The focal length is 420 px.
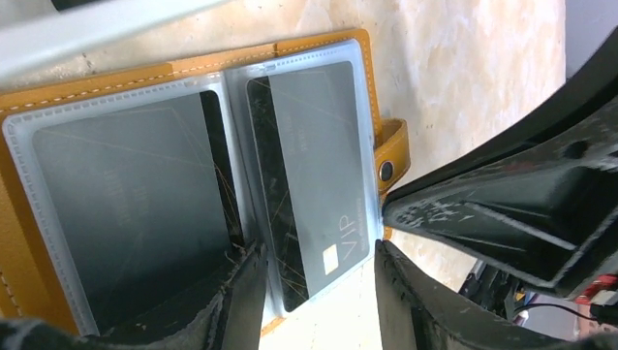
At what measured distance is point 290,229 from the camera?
0.15 meters

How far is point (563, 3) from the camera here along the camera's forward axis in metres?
0.45

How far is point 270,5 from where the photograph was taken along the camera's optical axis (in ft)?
0.50

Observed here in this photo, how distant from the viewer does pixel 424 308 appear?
0.274ft

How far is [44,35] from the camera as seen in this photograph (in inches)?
3.93

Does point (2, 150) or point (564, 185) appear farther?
point (564, 185)

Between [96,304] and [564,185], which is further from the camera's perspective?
[564,185]

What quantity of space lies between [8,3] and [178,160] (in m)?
0.05

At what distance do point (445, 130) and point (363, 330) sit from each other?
13.3 cm

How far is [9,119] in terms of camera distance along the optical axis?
91 mm

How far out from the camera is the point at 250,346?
11.3 cm

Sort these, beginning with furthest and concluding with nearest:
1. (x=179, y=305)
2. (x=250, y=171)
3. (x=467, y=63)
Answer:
(x=467, y=63), (x=250, y=171), (x=179, y=305)

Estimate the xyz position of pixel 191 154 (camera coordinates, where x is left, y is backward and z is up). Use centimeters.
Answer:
(3.4, -12.3, 0.6)

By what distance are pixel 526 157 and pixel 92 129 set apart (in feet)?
0.49

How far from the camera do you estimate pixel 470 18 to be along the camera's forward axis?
27.8cm

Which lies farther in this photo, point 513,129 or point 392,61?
point 392,61

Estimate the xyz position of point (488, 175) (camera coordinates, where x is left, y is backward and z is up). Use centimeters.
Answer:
(-7.2, -16.5, 0.0)

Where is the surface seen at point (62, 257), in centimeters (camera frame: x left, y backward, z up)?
(5.8, -9.9, -2.0)

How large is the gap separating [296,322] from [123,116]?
0.11m

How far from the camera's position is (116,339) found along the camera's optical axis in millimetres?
65

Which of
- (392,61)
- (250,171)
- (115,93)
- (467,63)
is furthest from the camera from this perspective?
(467,63)

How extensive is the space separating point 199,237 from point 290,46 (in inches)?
3.09

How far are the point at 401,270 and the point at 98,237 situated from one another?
78 mm
